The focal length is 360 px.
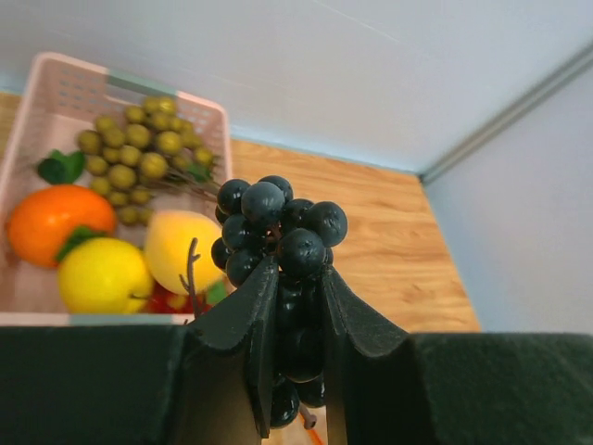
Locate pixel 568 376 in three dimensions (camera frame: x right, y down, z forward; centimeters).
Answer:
(2.4, 1.3, 3.2)

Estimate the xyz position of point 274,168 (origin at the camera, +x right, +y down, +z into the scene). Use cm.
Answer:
(-4.6, -9.6, 60.7)

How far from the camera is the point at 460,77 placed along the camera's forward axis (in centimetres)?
61.5

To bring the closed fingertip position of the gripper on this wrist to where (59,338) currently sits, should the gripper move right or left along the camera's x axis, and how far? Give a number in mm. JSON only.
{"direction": "left", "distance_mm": 22}

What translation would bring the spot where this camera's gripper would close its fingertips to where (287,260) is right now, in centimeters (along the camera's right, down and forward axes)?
(-0.5, -0.6, -1.7)

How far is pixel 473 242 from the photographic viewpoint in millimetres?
785

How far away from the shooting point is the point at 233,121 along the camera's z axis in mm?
585

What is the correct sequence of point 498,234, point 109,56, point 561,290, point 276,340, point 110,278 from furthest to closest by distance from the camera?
1. point 498,234
2. point 561,290
3. point 109,56
4. point 110,278
5. point 276,340

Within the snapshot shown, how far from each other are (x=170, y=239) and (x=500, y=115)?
2.292 ft

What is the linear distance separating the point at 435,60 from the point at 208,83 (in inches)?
13.95

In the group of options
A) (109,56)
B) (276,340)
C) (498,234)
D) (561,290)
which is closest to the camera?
(276,340)

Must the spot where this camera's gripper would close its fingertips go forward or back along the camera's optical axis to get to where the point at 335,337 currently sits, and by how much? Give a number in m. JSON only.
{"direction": "back", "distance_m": 0.072}

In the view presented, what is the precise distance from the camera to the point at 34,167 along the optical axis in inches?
15.45

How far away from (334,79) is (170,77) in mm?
240

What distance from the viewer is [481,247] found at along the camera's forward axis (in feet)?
2.53

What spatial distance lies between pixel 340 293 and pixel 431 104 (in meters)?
0.65

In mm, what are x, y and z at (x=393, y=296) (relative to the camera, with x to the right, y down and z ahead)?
(152, 118, 606)

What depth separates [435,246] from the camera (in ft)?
2.44

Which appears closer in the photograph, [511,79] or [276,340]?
[276,340]

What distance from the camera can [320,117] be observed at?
2.042 feet

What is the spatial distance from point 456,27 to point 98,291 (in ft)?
1.87

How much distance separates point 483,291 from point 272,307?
781mm

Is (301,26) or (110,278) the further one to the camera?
(301,26)

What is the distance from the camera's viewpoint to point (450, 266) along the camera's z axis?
2.411 ft

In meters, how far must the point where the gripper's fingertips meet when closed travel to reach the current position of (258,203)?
0.03

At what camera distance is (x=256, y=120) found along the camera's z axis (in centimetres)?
59.6

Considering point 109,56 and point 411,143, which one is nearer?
point 109,56
